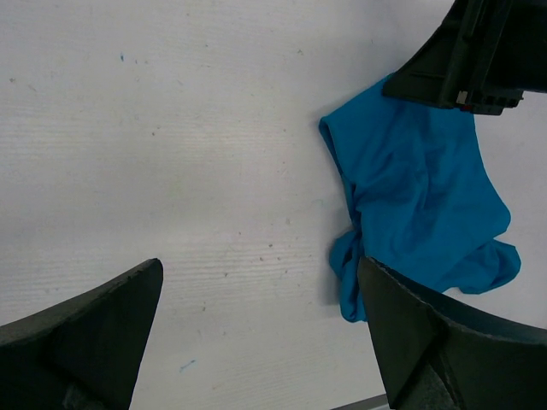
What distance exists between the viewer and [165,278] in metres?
0.288

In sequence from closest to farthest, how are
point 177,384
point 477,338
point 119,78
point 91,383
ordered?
point 477,338
point 91,383
point 119,78
point 177,384

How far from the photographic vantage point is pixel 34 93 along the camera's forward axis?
245 millimetres

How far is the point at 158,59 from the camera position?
0.274 m

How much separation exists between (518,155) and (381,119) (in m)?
0.239

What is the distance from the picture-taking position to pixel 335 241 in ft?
1.139

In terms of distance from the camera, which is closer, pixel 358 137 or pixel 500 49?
pixel 500 49

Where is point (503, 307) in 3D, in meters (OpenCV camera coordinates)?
(0.309, 0.138, 0.453)

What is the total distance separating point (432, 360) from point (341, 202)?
27.0 cm

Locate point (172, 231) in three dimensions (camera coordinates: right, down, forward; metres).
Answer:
(-0.092, 0.020, 0.288)

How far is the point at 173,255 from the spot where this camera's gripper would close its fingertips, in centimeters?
16.5

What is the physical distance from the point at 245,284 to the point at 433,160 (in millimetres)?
240

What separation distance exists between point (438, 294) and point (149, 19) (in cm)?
29.1

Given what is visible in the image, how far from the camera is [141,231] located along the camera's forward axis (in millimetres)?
279

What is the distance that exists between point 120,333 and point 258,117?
0.783 feet

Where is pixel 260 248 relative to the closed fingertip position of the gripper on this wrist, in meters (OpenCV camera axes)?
(-0.010, 0.014, 0.170)

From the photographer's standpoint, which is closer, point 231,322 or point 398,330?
point 398,330

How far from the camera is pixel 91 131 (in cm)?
26.0

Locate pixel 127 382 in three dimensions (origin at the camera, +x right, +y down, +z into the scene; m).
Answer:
(-0.051, 0.059, 0.112)

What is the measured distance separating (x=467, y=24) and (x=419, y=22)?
0.492 feet

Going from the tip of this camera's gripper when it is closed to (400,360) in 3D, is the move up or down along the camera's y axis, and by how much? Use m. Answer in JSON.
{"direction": "down", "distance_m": 0.023}

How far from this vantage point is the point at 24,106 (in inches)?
9.59

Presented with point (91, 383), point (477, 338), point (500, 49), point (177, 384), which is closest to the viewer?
point (477, 338)

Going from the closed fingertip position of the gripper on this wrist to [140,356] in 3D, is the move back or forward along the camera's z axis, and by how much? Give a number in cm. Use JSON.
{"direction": "back", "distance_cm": 2.5}

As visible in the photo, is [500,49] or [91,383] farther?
[500,49]

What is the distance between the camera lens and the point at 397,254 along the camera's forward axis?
340 millimetres

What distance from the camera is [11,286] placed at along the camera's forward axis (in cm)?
24.9
